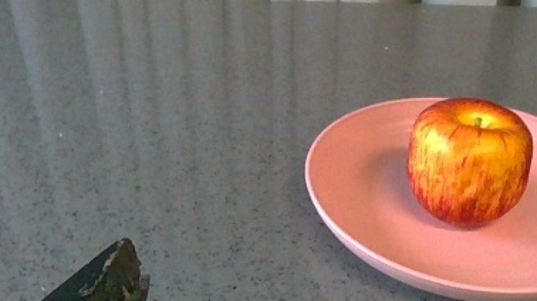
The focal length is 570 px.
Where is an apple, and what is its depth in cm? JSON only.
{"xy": [472, 163], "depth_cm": 29.9}
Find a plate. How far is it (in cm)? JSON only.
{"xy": [360, 190], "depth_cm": 36.0}
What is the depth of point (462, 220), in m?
0.32
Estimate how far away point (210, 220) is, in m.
0.34
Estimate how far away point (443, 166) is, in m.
0.30
